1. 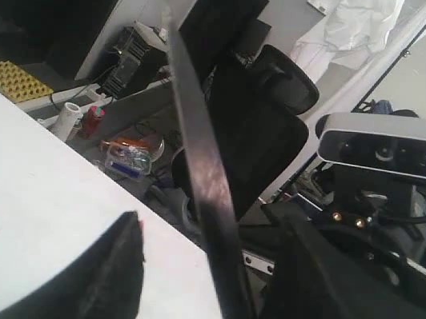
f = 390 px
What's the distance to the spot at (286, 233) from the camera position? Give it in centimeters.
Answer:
10.7
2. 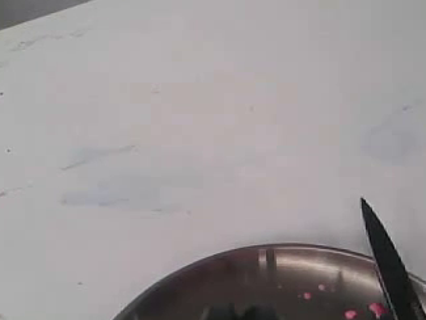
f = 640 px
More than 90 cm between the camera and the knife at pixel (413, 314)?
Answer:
nope
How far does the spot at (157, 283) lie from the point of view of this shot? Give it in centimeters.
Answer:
38.0
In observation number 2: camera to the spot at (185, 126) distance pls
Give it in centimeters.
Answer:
50.3
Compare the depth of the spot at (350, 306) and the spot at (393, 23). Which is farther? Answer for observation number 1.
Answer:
spot at (393, 23)
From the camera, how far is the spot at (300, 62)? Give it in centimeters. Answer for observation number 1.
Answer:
230.4
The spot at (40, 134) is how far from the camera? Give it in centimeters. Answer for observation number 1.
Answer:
74.5
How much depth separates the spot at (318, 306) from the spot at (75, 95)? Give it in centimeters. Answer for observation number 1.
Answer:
242.3
